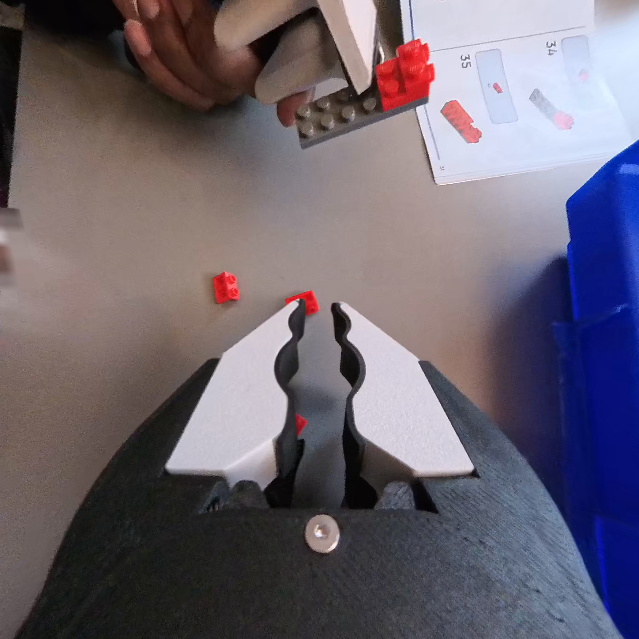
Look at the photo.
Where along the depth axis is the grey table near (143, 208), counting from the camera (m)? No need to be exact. 0.19
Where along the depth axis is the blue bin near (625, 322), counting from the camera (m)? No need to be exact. 0.11
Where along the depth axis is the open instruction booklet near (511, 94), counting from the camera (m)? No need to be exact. 0.20
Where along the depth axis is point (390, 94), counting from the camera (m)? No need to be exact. 0.10
